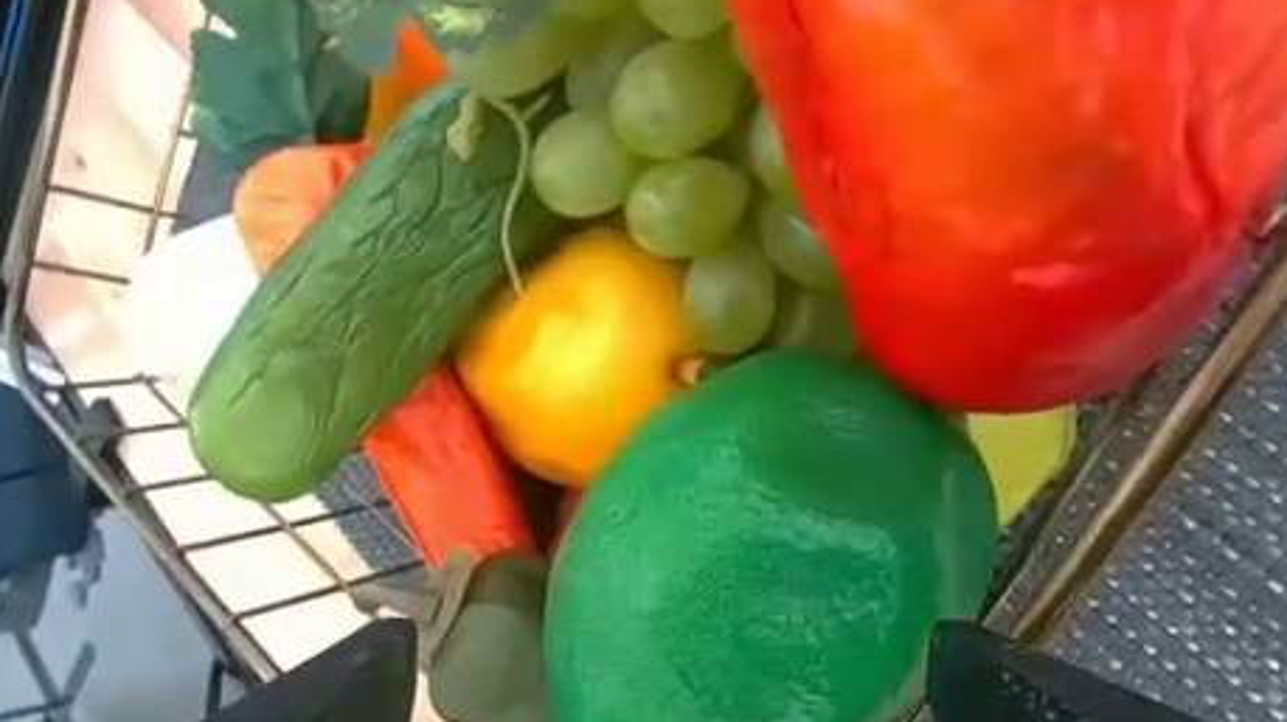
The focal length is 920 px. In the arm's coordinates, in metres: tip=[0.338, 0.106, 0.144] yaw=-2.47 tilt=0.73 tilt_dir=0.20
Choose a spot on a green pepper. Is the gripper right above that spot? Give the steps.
Green pepper: at (760, 594)
Where the gripper would land: (756, 628)
Error right in the picture ≈ 0.000 m
Error up in the picture ≈ 0.004 m
Picture right, in the arm's axes = (cos(yaw), sin(yaw)) = (cos(-2.47), sin(-2.47)) = (-0.783, -0.622)
Picture up, in the arm's axes = (-sin(yaw), cos(yaw)) = (0.622, -0.783)
Move = error right × picture right + error up × picture up = 0.000 × (-0.783, -0.622) + 0.004 × (0.622, -0.783) = (0.002, -0.003) m
New position = tip + move = (0.338, 0.106) + (0.002, -0.003) = (0.340, 0.103) m
Distance to move = √(0.002² + (-0.003)²) = 0.004 m
Lined up (within 0.02 m)? 0.004 < 0.02, so yes
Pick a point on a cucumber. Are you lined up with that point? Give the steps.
Cucumber: at (366, 307)
Where the gripper would land: (756, 628)
Error right in the picture ≈ -0.079 m
Error up in the picture ≈ 0.050 m
Picture right, in the arm's axes = (cos(yaw), sin(yaw)) = (cos(-2.47), sin(-2.47)) = (-0.783, -0.622)
Picture up, in the arm's axes = (-sin(yaw), cos(yaw)) = (0.622, -0.783)
Move = error right × picture right + error up × picture up = -0.079 × (-0.783, -0.622) + 0.050 × (0.622, -0.783) = (0.093, 0.010) m
New position = tip + move = (0.338, 0.106) + (0.093, 0.010) = (0.431, 0.116) m
Distance to move = √(0.093² + 0.010²) = 0.094 m
Lined up (within 0.02 m)? 0.094 ≥ 0.02, so no
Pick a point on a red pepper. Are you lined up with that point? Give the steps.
Red pepper: at (1027, 155)
Where the gripper would land: (756, 628)
Error right in the picture ≈ 0.035 m
Error up in the picture ≈ 0.054 m
Picture right, in the arm's axes = (cos(yaw), sin(yaw)) = (cos(-2.47), sin(-2.47)) = (-0.783, -0.622)
Picture up, in the arm's axes = (-sin(yaw), cos(yaw)) = (0.622, -0.783)
Move = error right × picture right + error up × picture up = 0.035 × (-0.783, -0.622) + 0.054 × (0.622, -0.783) = (0.006, -0.064) m
New position = tip + move = (0.338, 0.106) + (0.006, -0.064) = (0.344, 0.042) m
Distance to move = √(0.006² + (-0.064)²) = 0.064 m
Lined up (within 0.02 m)? 0.064 ≥ 0.02, so no
